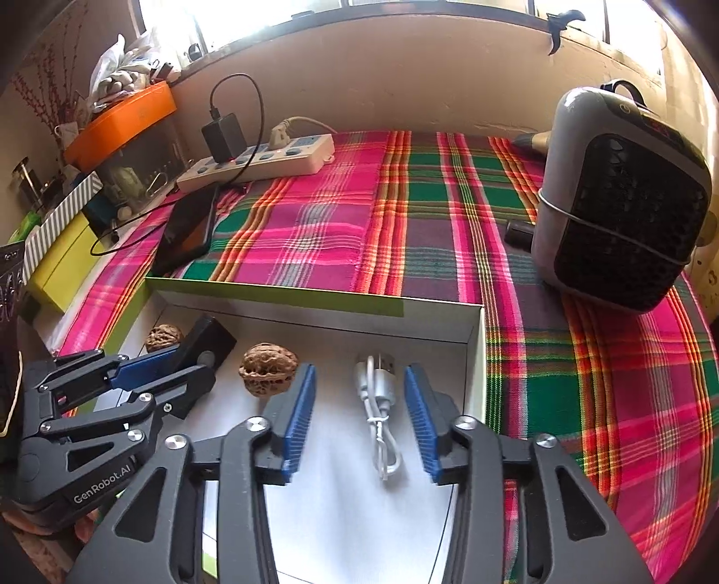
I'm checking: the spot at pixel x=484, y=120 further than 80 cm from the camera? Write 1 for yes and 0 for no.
0
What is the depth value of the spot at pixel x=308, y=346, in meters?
0.16
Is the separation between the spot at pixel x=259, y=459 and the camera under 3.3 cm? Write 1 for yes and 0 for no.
0
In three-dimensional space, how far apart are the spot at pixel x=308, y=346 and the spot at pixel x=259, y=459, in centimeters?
10
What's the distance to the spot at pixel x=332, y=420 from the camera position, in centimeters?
13
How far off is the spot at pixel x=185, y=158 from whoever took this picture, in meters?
0.45
